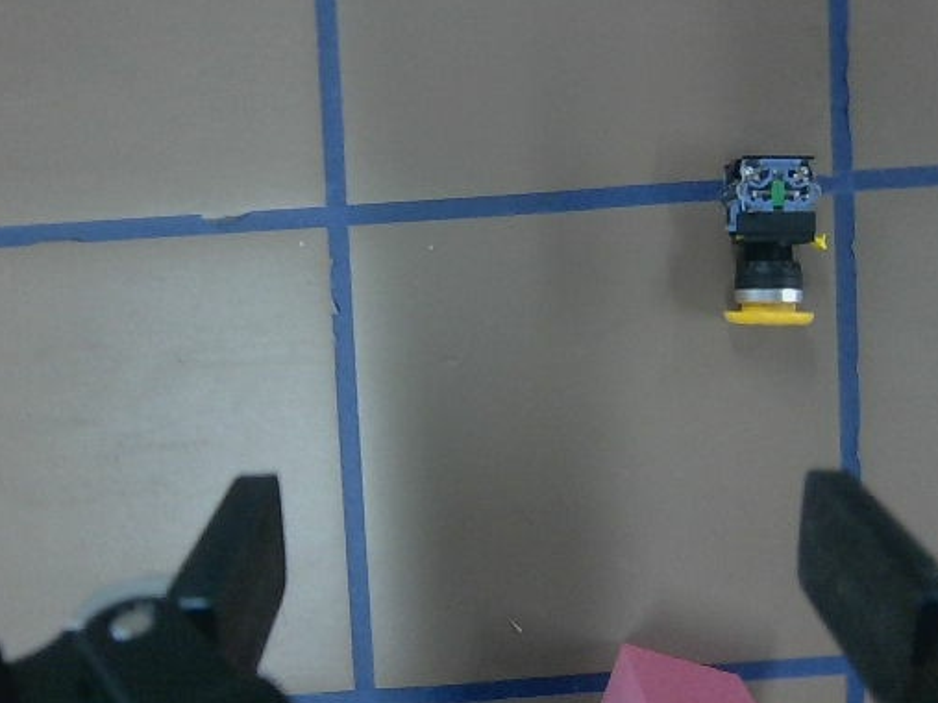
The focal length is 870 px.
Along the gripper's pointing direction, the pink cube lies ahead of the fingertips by 18.5cm.
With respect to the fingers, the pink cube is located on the right.
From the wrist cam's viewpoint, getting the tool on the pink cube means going down.
